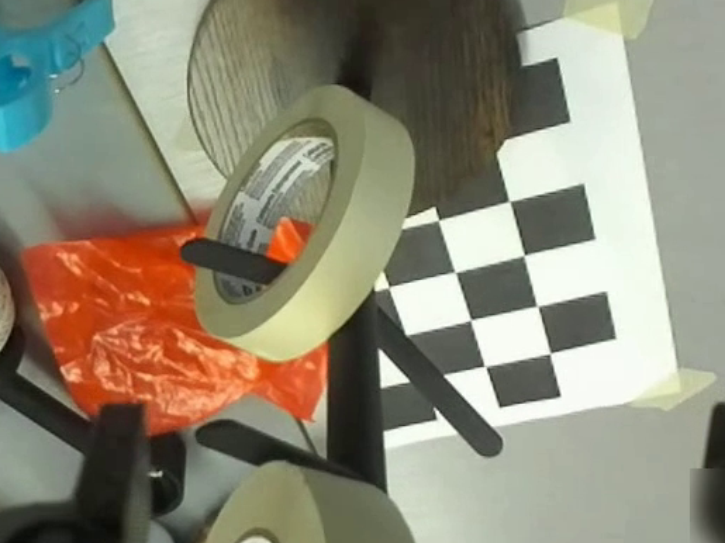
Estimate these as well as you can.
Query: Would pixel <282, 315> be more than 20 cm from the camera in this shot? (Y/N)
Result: Y
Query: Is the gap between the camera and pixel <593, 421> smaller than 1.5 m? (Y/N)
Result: Y
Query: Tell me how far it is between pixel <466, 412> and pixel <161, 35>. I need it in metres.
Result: 0.260 m
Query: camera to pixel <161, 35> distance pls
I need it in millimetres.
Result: 539 mm
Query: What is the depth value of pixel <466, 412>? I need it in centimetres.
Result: 42.5 cm
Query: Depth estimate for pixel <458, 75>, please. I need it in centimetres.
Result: 54.1 cm
